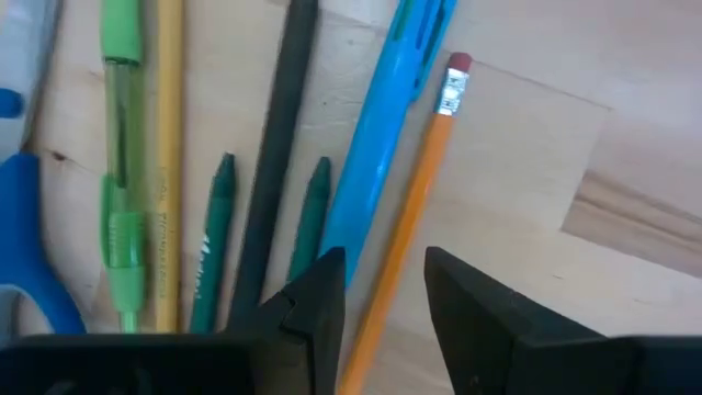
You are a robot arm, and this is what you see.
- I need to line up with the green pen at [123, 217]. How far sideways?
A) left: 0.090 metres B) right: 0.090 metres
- A
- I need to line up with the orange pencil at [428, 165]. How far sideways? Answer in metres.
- right: 0.015 metres
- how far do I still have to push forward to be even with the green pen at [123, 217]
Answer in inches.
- 0.7 inches
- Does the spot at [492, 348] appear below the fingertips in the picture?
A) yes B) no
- A
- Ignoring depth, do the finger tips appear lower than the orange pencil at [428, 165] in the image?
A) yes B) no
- A
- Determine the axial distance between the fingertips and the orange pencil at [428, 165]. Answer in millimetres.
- 20 millimetres
